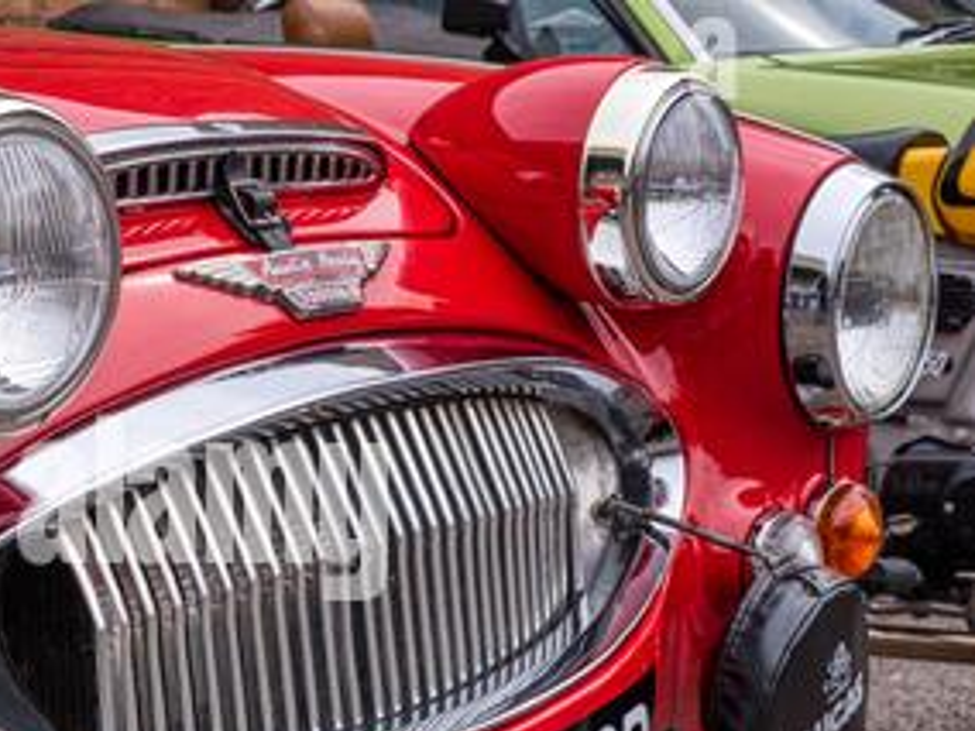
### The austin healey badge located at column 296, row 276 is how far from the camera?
Its depth is about 175.5 centimeters.

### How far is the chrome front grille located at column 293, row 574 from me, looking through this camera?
169.3 centimeters, roughly.

